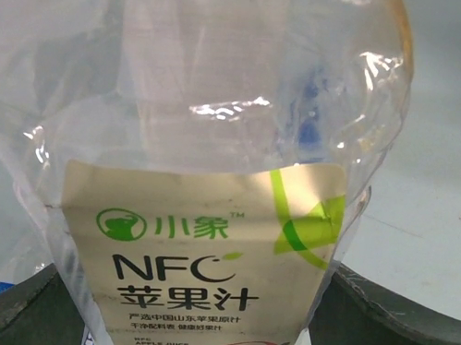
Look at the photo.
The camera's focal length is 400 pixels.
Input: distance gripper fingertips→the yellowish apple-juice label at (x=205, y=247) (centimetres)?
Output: 6.5 cm
